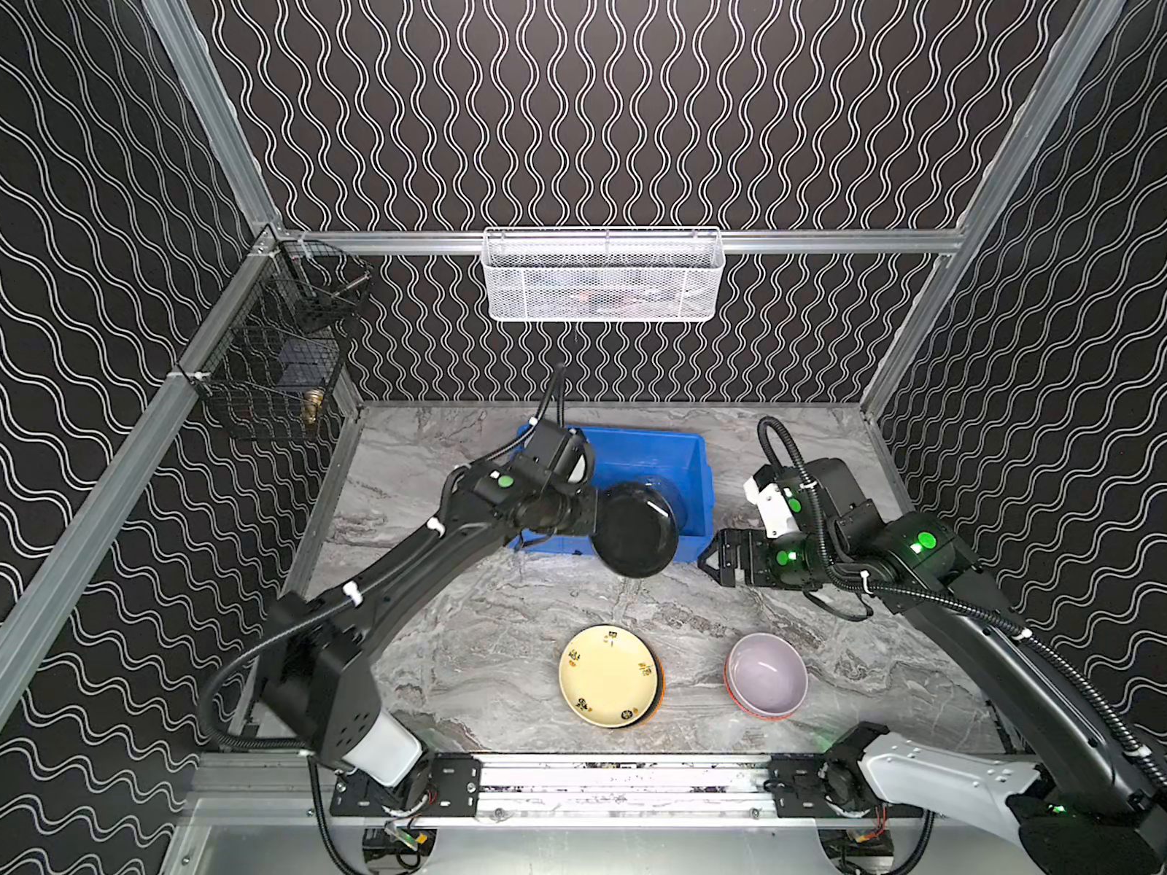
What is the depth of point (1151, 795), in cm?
37.6
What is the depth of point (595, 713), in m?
0.801
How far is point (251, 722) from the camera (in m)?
0.839
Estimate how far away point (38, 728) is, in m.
0.545
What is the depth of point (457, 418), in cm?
120.0
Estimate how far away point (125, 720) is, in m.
0.653
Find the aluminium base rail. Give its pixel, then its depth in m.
(468, 790), 0.750 m
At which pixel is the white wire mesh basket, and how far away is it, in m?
(598, 275), 0.616 m
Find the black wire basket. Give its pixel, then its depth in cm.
(273, 370), 95.2 cm
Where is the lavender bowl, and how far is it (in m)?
(766, 675), 0.831 m
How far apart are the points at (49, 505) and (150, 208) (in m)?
0.387
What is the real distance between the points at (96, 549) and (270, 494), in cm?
38.9
